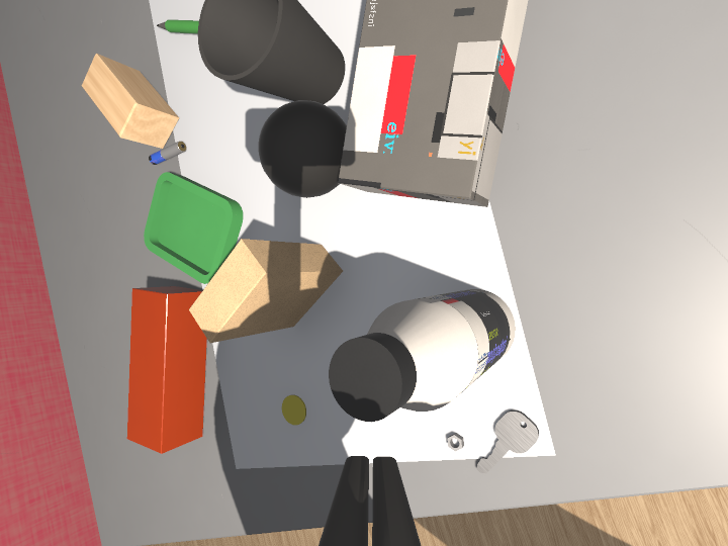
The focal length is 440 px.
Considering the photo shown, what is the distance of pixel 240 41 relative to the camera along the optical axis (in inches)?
12.27

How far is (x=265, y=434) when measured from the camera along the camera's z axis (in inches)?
15.00

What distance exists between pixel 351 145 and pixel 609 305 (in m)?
0.18

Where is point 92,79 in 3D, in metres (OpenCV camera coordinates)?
(-0.258, -0.184, 0.418)

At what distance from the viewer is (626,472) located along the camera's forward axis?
0.25m

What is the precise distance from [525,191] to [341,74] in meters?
0.16

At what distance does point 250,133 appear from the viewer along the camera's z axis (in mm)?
384

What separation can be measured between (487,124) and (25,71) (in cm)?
62.8

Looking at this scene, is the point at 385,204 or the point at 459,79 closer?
the point at 459,79

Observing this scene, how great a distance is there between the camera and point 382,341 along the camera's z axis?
0.16m

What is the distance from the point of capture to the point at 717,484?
0.23m

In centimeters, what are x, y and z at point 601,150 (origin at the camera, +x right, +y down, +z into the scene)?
(13.7, -7.1, 25.4)

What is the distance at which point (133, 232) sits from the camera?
46.7 cm

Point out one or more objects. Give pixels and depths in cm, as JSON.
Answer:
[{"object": "ball", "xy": [302, 148], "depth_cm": 28.1}, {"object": "box", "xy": [263, 288], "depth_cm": 27.6}, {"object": "cup", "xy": [287, 57], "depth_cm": 27.4}, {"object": "key", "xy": [511, 438], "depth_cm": 27.7}, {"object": "bottle", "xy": [421, 354], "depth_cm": 16.9}, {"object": "nut", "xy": [453, 445], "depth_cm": 29.7}]

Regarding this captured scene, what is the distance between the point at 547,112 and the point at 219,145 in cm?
27.9

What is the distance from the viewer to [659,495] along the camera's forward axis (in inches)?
36.25

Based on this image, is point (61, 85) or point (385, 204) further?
point (61, 85)

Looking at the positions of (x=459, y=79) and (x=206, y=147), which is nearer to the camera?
(x=459, y=79)
